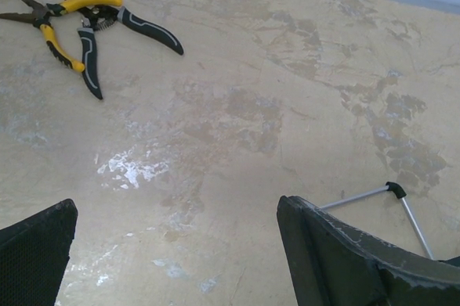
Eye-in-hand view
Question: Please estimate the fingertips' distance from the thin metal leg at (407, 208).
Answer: roughly 36.7 cm

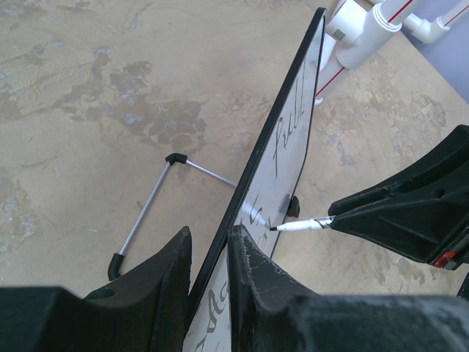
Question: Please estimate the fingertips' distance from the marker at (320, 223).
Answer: roughly 14.5 cm

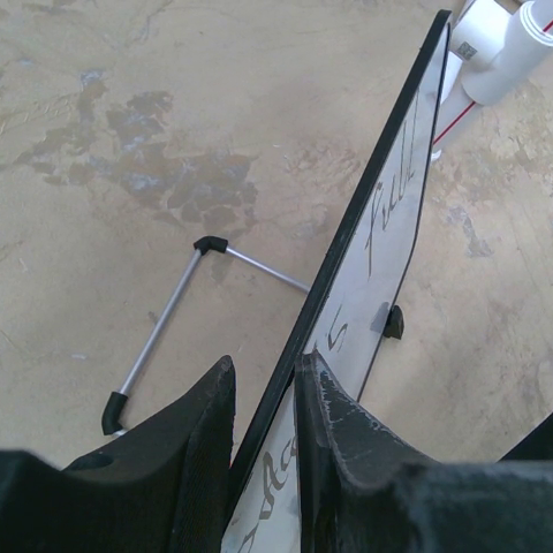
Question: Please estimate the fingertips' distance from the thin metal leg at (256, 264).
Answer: roughly 23.9 cm

